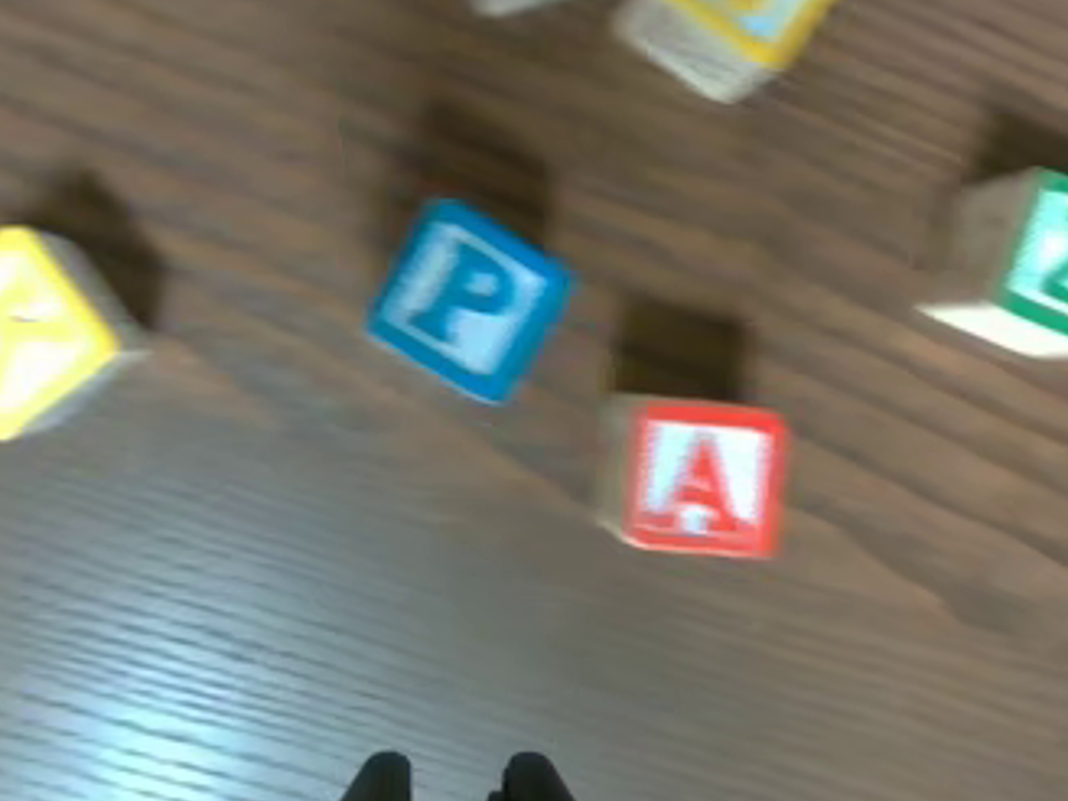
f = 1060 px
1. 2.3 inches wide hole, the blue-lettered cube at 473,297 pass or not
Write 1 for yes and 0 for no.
1
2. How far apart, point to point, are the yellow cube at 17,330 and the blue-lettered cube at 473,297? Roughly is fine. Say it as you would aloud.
Three inches.
